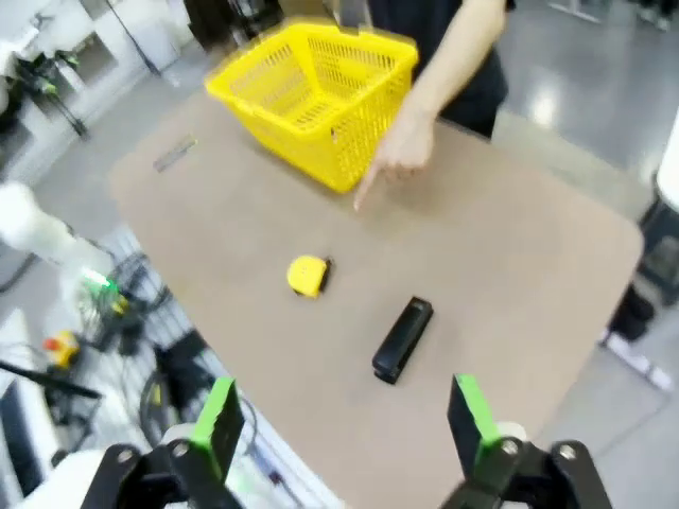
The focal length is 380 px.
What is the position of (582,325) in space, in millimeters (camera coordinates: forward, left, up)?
(453, -336, -86)

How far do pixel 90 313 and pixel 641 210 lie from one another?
7.228 feet

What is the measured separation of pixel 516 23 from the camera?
93.49 inches

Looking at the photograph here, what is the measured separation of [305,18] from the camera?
1872 mm

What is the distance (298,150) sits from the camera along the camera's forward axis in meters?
0.607

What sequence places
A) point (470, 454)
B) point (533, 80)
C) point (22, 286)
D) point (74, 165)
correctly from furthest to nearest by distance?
point (74, 165), point (22, 286), point (533, 80), point (470, 454)

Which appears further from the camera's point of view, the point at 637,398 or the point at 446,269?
the point at 637,398

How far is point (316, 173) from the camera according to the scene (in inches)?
26.32

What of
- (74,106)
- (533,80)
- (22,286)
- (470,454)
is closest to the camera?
(470,454)

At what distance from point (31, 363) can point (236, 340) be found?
0.792 metres

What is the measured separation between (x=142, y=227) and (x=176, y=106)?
2.541 metres

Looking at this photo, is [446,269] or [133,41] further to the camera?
[133,41]

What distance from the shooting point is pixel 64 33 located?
107.27 inches

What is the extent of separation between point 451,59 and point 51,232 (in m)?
0.942

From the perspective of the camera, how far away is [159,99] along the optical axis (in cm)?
307.8

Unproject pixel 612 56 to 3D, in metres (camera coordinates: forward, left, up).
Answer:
(1.955, -1.948, 1.471)

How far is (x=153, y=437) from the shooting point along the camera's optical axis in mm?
680

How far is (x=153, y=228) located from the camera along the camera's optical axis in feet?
2.584

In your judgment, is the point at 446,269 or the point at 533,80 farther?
the point at 533,80

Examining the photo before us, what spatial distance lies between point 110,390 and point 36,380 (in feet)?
0.887

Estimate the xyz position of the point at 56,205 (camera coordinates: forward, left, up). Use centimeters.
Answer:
(282.3, 259.3, 52.7)

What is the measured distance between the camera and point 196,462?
0.083 m

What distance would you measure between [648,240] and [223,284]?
1.395 m
